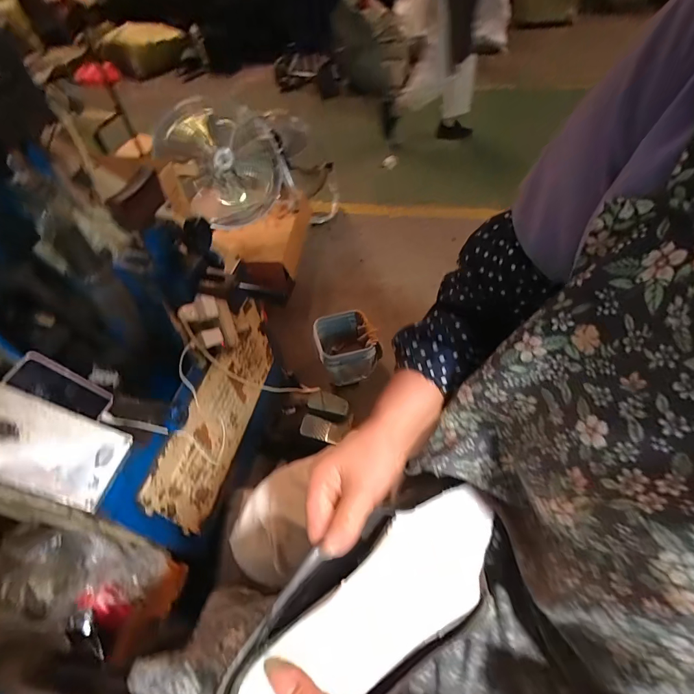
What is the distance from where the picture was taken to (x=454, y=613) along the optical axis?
10.67 inches

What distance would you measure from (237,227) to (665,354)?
1.74 meters

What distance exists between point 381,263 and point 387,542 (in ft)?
5.79

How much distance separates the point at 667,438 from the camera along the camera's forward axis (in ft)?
0.64

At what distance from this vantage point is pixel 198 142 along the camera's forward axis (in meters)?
1.53

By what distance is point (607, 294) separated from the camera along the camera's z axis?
0.22m

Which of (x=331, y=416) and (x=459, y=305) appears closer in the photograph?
(x=459, y=305)

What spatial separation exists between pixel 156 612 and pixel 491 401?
87.2 centimetres

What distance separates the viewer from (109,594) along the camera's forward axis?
0.72 meters

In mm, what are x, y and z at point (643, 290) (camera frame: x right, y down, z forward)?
(160, -31, 202)

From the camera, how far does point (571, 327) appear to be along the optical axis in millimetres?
238

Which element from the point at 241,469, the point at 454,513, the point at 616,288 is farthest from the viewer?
the point at 241,469

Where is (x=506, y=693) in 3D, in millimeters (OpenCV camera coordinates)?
(132, 287, 310)

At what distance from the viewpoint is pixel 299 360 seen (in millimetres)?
1706

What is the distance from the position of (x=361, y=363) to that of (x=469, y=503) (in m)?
1.08

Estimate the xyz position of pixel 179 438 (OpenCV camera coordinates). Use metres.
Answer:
(-0.348, 0.190, 0.780)

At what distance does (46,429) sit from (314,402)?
2.719ft

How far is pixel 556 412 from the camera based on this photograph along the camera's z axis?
26.1cm

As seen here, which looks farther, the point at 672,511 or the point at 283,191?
the point at 283,191

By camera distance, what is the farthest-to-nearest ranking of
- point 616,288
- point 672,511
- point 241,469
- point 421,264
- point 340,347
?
point 421,264 → point 340,347 → point 241,469 → point 616,288 → point 672,511

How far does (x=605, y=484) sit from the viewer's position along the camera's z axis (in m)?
0.23

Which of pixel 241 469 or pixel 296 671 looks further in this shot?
pixel 241 469

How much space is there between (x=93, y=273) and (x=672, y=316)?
0.74 metres
